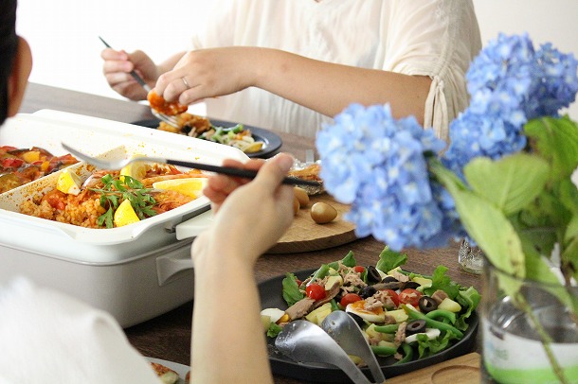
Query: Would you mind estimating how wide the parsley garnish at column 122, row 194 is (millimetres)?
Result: 72 millimetres, roughly.
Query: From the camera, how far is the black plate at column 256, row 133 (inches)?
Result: Estimated at 70.4 inches.
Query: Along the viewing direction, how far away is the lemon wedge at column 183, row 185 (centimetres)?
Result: The lemon wedge at column 183, row 185 sits about 134.1 centimetres away.
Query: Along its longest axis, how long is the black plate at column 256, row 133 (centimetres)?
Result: I'd guess 21.4 centimetres.
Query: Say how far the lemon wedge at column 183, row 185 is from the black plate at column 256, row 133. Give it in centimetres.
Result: roughly 45.9 centimetres
